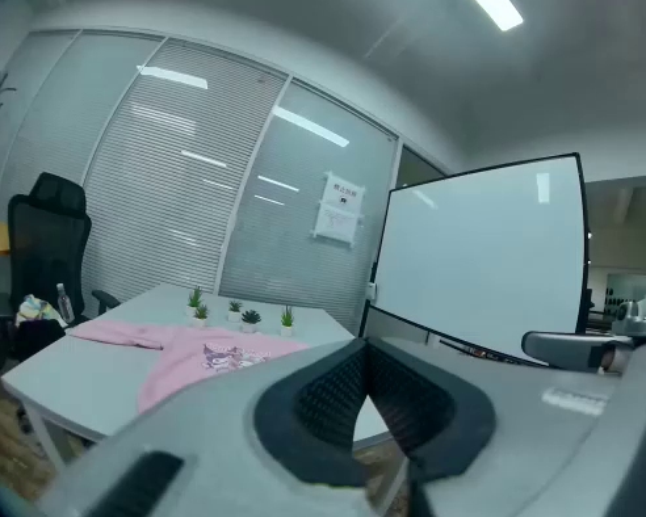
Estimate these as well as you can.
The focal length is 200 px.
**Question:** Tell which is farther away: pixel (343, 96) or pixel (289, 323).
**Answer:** pixel (343, 96)

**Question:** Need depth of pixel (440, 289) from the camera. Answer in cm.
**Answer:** 92

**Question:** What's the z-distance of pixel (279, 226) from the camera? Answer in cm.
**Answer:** 131

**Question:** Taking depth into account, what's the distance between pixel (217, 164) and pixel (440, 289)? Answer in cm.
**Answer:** 151

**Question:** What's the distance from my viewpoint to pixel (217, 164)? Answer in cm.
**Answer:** 114

